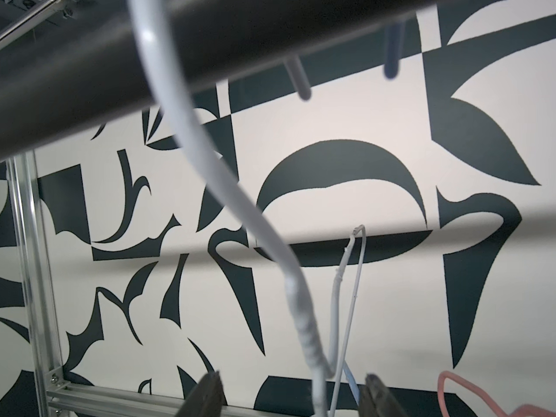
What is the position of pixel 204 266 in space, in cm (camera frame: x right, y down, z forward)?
(-10.4, 7.8, 42.7)

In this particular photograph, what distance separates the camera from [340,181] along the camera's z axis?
1.093ft

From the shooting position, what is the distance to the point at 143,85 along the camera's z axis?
0.212 feet

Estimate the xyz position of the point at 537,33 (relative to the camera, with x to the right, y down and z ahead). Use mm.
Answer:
(231, -145, 248)

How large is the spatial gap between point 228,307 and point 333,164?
23.5 centimetres

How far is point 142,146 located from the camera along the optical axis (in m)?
0.466

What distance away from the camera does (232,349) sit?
415mm

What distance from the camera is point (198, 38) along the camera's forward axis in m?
0.054

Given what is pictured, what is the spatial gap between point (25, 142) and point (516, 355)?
0.383 metres

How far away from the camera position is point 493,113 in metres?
0.265

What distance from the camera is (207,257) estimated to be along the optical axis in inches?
16.67

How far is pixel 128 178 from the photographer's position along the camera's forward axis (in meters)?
0.484

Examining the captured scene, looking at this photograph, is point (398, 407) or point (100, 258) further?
point (100, 258)

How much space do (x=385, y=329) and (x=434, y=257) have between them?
95mm

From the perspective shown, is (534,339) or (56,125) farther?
(534,339)

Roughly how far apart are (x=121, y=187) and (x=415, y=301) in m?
0.459
